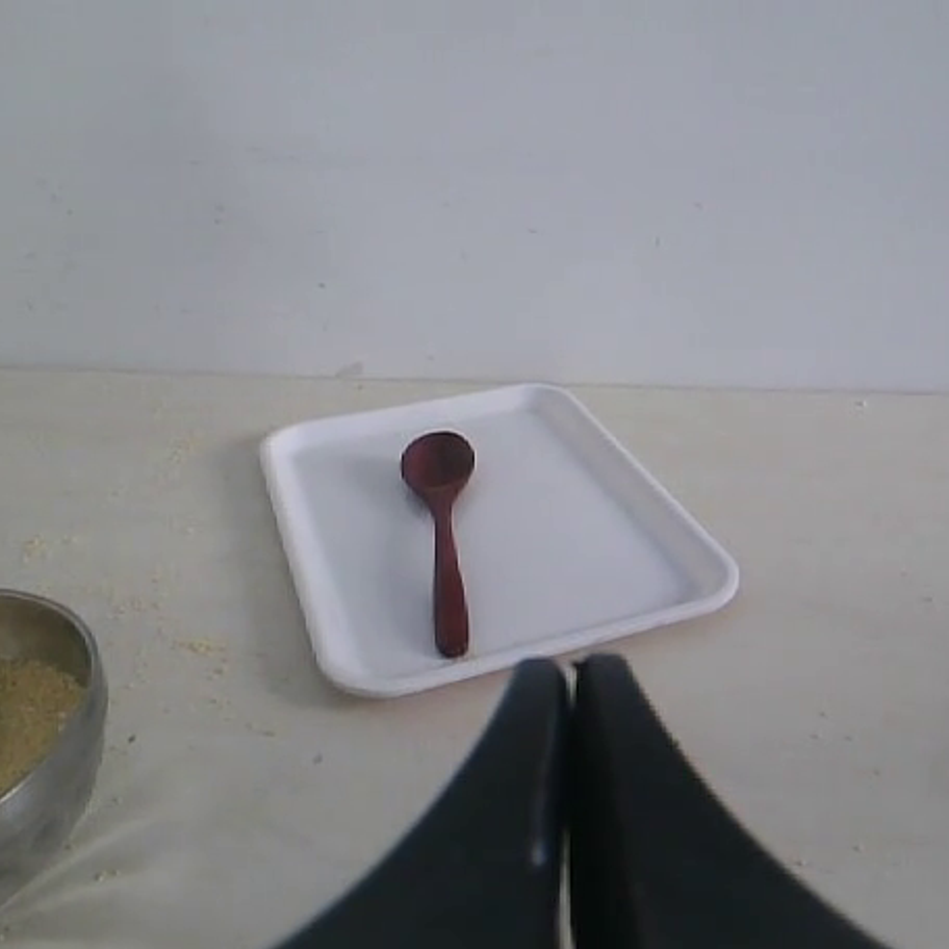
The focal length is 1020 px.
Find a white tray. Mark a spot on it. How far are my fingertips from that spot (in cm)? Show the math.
Where the fingertips would meet: at (573, 729), depth ≈ 12.0 cm
White tray: at (579, 552), depth ≈ 51.8 cm
Ahead = object depth - fingertip depth = 51.8 - 12.0 = 39.8 cm
Right of the fingertips ≈ 0.1 cm
Down from the fingertips ≈ 1.7 cm
Total distance = √(ahead² + right² + down²) = √(39.8² + 0.1² + 1.7²) = 39.8 cm
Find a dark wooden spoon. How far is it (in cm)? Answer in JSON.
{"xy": [438, 458], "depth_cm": 57.5}
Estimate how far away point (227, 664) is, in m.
0.446
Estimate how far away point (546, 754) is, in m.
0.092
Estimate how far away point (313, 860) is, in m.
0.355
